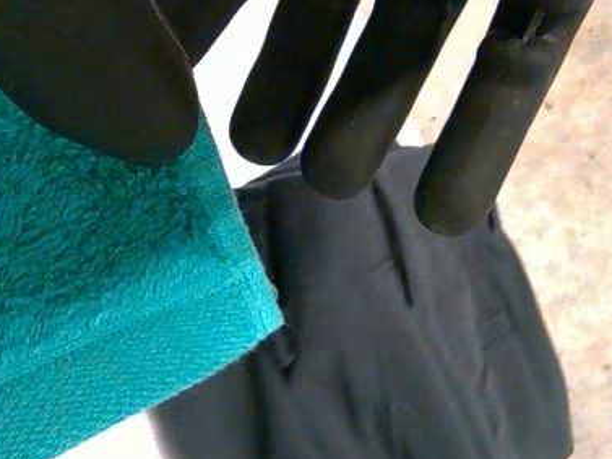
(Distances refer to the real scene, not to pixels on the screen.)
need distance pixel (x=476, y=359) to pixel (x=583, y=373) They're about 402 mm apart.
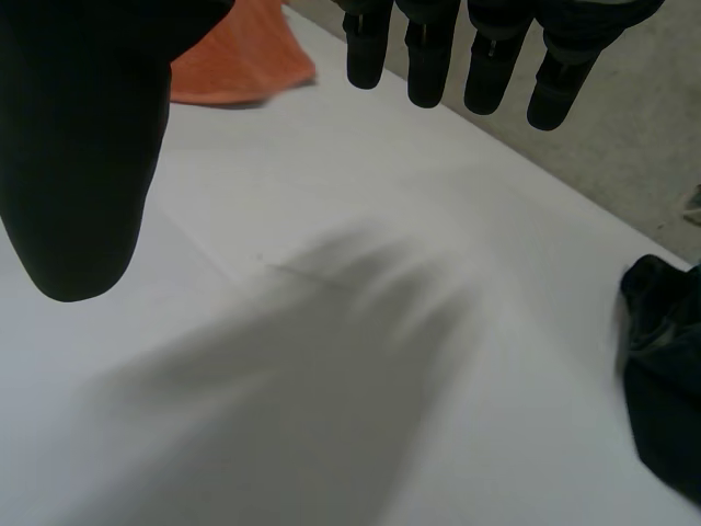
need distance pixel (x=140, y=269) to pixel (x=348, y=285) They're about 97 mm apart.
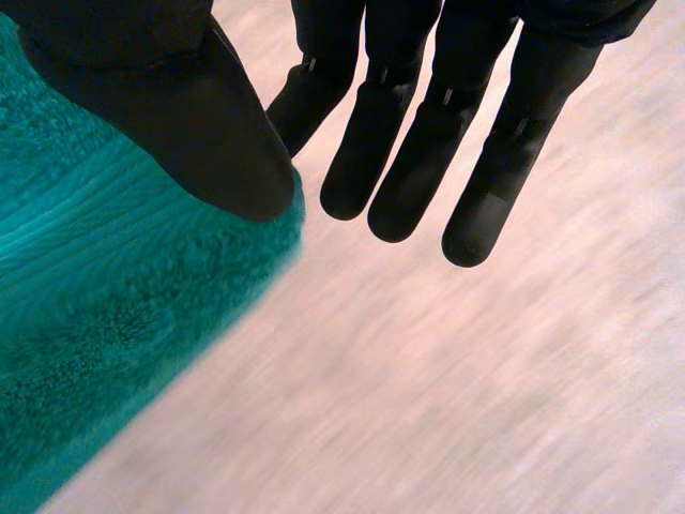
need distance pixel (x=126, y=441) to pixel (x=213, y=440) They're about 100 mm apart.
